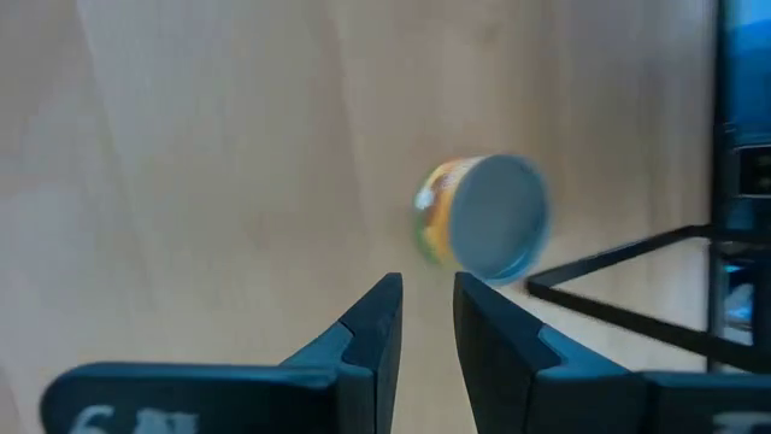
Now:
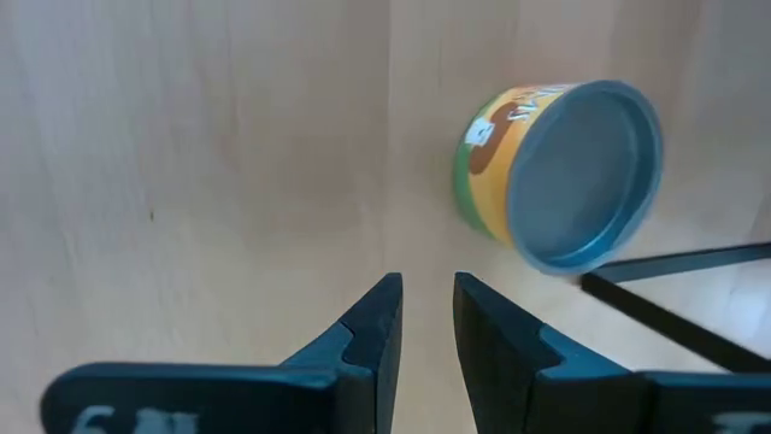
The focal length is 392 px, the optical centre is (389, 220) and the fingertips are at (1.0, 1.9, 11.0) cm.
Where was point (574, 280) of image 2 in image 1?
[519, 288]
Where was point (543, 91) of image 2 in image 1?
[463, 165]
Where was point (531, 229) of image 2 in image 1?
[473, 257]
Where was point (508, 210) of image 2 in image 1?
[453, 246]
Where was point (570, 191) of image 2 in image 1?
[493, 228]
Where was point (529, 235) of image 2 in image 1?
[472, 261]
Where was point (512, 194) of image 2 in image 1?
[452, 237]
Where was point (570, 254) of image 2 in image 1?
[504, 270]
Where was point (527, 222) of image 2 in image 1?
[468, 253]
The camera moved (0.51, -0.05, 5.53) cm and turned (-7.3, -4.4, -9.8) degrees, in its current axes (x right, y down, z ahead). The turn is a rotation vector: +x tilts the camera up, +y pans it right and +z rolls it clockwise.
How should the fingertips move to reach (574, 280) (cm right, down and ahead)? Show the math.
Same point in image 1: (519, 288)
Lens distortion: small
Without the rotation = (519, 288) rotated by (7.3, 4.4, 9.8) degrees = (541, 263)
Parallax in x = 541 − 574 = -33 px
Pixels from centre = 541 − 389 = 152 px
Depth = (focal length × move right − pixels from centre × move ahead) / parallax = (392 × 0.51 − 152 × 5.53) / (-33) = (199.92 − 840.56) / (-33) = -640.64 / (-33) = 19.4 cm
Right of the camera = (x − centre x) × depth / focal length = (574 − 389) × 19.4 / 392 = 9.2 cm
Down from the camera = (y − centre y) × depth / focal length = (280 − 220) × 19.4 / 392 = 3.0 cm
Offset = (right, down, depth) − fingertips = (9.2, 3.0, 19.4) − (1.0, 1.9, 11.0) = (8.2, 1.1, 8.4) cm
Between the fingers? no
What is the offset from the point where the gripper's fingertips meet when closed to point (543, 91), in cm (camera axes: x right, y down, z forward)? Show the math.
Same point in image 1: (463, 165)
Lens distortion: small
Without the rotation = (463, 165) rotated by (7.3, 4.4, 9.8) degrees = (510, 128)
Parallax in y = 128 − 91 = 37 px
Pixels from centre = 128 − 220 = -92 px
Depth = (focal length × move down − pixels from centre × move ahead) / parallax = (392 × (-0.05) − (-92) × 5.53) / 37 = (-19.6 − (-508.76)) / 37 = 489.16 / 37 = 13.2 cm
Right of the camera = (x − centre x) × depth / focal length = (543 − 389) × 13.2 / 392 = 5.2 cm
Down from the camera = (y − centre y) × depth / focal length = (91 − 220) × 13.2 / 392 = -4.3 cm
Offset = (right, down, depth) − fingertips = (5.2, -4.3, 13.2) − (1.0, 1.9, 11.0) = (4.2, -6.2, 2.2) cm
Between the fingers? no
